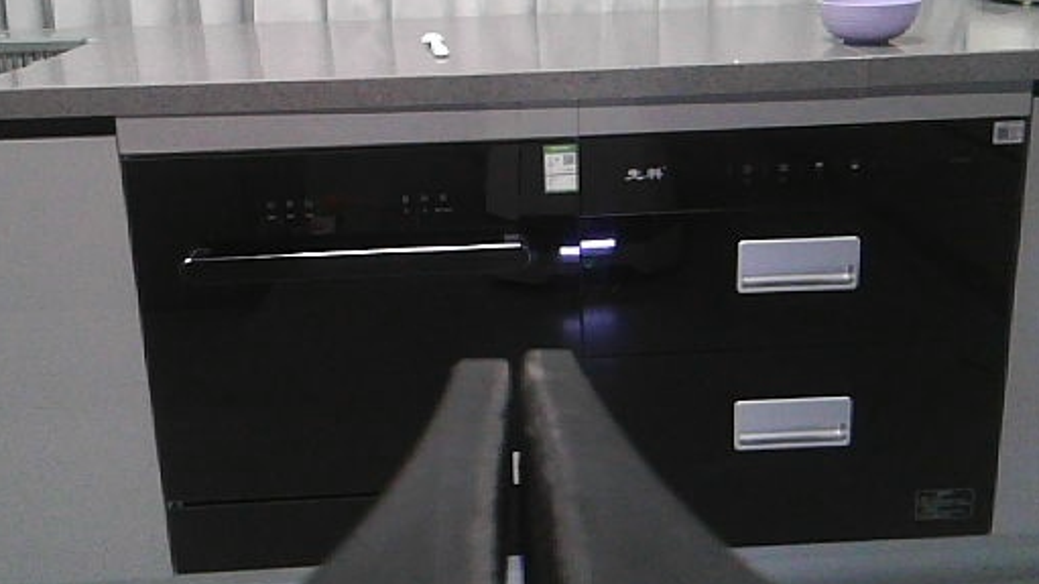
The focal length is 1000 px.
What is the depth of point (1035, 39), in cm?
133.8
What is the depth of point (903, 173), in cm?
132.4
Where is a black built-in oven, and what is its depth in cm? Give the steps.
Location: (777, 298)
Opposite edges: (149, 363), (1008, 326)
Span in the image = √((1008 - 149)² + (363 - 326)²) = 860 px
True span ≈ 116.2 cm
Distance = focal length × true span / span in the image = 1000 × 116.2 / 860 = 135.1 cm
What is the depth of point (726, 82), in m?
1.27
